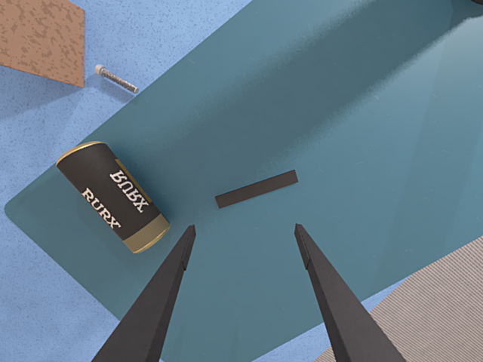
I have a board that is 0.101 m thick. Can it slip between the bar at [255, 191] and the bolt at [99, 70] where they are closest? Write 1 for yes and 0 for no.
1
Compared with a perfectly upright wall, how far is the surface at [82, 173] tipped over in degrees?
About 80°.
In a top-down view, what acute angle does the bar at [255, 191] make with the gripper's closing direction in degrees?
About 18°.
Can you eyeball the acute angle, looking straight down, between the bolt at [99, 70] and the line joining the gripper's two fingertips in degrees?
About 30°.
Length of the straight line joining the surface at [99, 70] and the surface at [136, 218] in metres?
About 0.171 m.
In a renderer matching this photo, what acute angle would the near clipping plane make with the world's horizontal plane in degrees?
About 13°.
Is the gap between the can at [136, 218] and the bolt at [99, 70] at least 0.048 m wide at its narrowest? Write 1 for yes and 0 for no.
1
